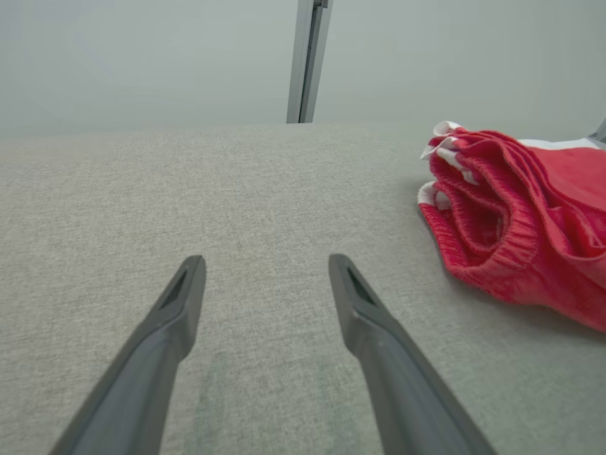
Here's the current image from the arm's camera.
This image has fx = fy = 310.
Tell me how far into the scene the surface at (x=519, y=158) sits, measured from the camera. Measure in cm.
18.3
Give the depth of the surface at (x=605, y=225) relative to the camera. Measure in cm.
17.2
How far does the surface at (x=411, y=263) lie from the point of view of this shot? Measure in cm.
19.6
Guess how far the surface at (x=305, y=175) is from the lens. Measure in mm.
264
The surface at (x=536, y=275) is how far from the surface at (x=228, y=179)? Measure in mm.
208
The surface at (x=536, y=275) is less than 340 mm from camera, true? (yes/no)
Yes.
